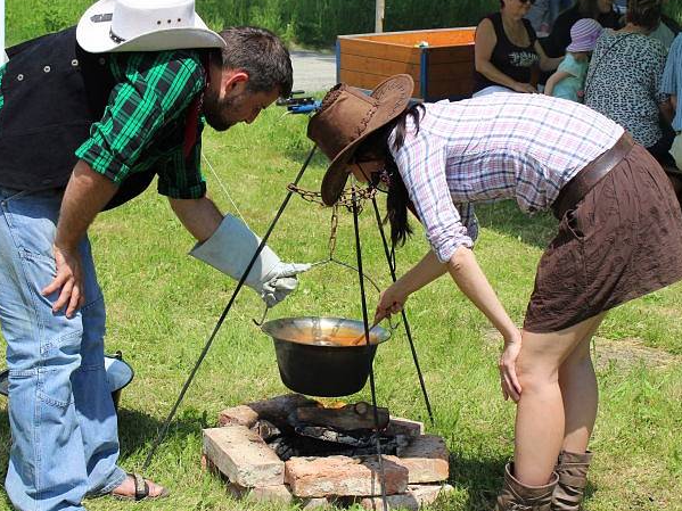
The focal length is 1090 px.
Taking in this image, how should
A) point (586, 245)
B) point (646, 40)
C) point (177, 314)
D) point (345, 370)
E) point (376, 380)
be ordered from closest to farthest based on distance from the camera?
point (586, 245) < point (345, 370) < point (376, 380) < point (177, 314) < point (646, 40)

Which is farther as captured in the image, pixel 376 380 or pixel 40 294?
pixel 376 380

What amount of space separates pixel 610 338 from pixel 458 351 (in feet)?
3.14

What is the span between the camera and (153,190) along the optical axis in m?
8.40

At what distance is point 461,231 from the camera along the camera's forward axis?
3.11 meters

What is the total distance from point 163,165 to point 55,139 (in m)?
0.53

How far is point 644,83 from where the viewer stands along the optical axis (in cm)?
748

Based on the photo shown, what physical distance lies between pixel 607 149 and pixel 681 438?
177cm

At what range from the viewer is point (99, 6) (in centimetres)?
328

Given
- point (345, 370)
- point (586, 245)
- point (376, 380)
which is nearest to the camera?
point (586, 245)

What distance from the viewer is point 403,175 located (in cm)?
323

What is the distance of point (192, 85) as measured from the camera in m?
3.16

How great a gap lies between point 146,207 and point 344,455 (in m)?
4.28

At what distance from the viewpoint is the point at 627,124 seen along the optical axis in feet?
24.8

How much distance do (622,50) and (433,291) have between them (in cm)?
250

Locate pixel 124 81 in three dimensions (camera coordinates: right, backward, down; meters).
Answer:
(-0.63, -3.16, -0.51)

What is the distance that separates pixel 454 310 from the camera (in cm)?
595

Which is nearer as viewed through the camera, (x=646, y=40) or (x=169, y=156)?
(x=169, y=156)

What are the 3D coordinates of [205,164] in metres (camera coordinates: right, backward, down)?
(-1.13, -9.03, -0.76)

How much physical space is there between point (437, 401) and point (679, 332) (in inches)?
68.0

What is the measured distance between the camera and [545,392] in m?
3.31

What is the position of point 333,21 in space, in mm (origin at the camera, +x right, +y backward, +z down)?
(-135, -18340, -3954)

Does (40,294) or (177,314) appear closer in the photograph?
(40,294)
